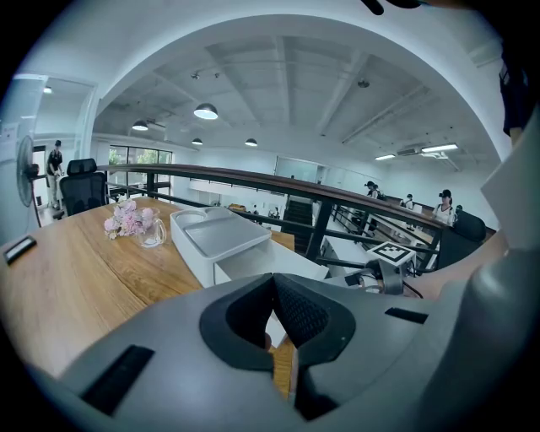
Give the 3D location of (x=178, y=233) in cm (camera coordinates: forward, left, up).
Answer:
(29.2, 23.8, -4.8)

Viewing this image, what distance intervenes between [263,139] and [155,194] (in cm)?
580.9

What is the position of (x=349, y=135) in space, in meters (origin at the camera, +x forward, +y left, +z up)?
(4.381, -3.434, 3.404)

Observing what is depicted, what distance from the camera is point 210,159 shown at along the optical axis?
598.6 cm

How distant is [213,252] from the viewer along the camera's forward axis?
234mm

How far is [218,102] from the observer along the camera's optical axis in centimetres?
353.8

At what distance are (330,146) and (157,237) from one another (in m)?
6.649

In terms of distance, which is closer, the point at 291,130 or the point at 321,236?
the point at 321,236

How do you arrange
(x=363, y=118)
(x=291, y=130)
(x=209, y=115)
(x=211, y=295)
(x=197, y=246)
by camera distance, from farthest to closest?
(x=291, y=130), (x=363, y=118), (x=209, y=115), (x=197, y=246), (x=211, y=295)

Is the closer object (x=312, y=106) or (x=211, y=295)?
(x=211, y=295)

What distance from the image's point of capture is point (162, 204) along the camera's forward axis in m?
0.596

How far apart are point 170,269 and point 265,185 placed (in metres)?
0.496

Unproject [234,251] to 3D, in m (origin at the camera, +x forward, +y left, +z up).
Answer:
(0.256, 0.073, -0.077)

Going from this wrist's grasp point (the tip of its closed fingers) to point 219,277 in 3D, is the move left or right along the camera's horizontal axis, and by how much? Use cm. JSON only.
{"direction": "left", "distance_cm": 10.2}

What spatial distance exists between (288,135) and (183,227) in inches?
248.98

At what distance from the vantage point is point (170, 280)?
0.740 ft

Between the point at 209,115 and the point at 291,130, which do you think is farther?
the point at 291,130

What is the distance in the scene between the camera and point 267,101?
3.621 metres

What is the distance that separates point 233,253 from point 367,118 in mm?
5573

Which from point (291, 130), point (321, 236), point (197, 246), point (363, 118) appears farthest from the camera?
point (291, 130)

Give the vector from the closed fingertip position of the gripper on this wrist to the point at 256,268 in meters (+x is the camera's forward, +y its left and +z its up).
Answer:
(0.207, 0.040, -0.087)

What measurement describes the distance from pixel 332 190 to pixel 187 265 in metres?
0.617

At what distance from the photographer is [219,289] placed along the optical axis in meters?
0.074

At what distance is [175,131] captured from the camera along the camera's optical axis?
4.282 meters

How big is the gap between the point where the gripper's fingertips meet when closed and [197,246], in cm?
20.4

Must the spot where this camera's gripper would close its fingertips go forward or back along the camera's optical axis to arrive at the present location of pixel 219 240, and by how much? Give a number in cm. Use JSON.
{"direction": "forward", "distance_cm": 16.4}

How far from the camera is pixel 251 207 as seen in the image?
5.723m
